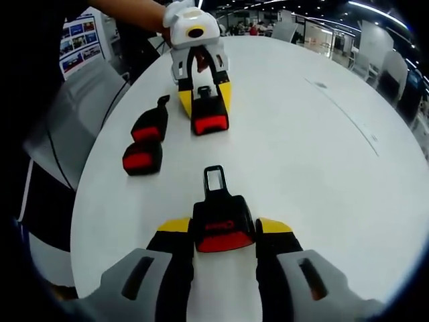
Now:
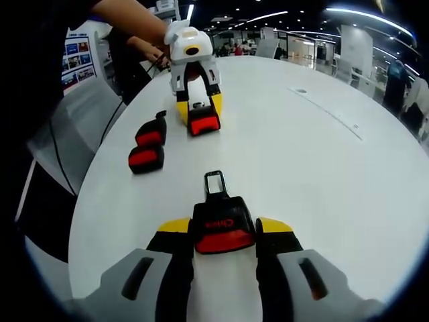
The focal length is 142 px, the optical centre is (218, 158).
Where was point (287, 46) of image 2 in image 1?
[304, 31]
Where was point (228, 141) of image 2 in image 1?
[234, 142]
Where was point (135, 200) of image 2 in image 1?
[131, 203]
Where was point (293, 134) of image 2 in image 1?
[307, 140]
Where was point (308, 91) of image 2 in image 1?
[326, 86]
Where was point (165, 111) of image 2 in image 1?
[168, 96]
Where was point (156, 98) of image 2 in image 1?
[161, 79]
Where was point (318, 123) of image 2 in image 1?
[334, 127]
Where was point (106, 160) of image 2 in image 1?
[105, 152]
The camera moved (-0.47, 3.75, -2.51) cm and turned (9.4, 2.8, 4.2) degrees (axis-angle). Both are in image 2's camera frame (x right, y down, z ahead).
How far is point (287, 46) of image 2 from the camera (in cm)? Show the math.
In image 1: (304, 31)
Lens distortion: too large to triangulate
Depth ~ 359.7 cm
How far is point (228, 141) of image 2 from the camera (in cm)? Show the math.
In image 1: (234, 142)
Lens distortion: small
With the camera's turn undone = (234, 142) rotated by (-9.4, -2.8, -4.2) degrees = (227, 165)
Parallax in y = 165 - 141 = 24 px
Pixels from centre = 165 - 158 = 7 px
Depth = (focal length * move down - pixels from centre * move ahead) / parallax = (142 * 3.75 - 7 * (-2.51)) / 24 = (532.5 - (-17.57)) / 24 = 550.07 / 24 = 22.9 cm
